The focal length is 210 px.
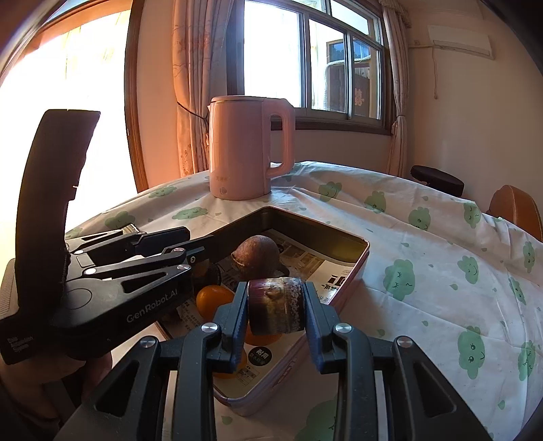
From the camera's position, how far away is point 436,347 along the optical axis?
0.425 ft

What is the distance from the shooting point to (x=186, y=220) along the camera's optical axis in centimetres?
34.8

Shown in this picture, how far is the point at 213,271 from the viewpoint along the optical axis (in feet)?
0.658

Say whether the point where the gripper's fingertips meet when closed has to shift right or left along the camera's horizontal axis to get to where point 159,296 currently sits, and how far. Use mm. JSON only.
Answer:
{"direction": "left", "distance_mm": 53}

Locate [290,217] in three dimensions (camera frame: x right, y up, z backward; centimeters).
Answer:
(2.1, 2.1, -26.9)

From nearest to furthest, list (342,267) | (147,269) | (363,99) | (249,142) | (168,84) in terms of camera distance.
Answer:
(147,269), (342,267), (249,142), (168,84), (363,99)

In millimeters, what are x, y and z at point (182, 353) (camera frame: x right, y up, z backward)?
(-33, -43, -60)

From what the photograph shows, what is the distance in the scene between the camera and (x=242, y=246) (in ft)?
0.690

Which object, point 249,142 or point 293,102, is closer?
point 249,142

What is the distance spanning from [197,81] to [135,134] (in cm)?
39.3

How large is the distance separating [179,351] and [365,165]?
2089 millimetres

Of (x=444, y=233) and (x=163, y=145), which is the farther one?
(x=163, y=145)

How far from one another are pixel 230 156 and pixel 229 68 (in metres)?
0.895

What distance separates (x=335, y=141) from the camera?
1480mm

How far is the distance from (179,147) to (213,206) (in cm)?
70.3

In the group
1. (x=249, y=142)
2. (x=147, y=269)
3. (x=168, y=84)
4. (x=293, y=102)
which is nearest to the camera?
(x=147, y=269)

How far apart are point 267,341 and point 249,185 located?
0.326 m

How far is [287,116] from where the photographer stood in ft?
1.154

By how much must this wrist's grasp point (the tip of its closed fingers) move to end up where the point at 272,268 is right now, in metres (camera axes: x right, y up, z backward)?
(-0.003, 0.002, -0.081)

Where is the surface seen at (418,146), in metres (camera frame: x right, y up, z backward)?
(1.702, 1.029, -1.848)

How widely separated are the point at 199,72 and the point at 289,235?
933 millimetres

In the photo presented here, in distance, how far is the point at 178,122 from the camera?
0.824 m

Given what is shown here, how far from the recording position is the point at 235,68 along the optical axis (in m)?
0.865

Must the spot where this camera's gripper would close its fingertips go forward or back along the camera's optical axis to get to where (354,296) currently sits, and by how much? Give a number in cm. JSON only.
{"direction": "forward", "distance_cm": 7.2}

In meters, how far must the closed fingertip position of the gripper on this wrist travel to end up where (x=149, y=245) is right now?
0.109

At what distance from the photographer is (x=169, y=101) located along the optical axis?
76.4 centimetres

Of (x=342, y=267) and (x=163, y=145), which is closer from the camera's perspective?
(x=342, y=267)
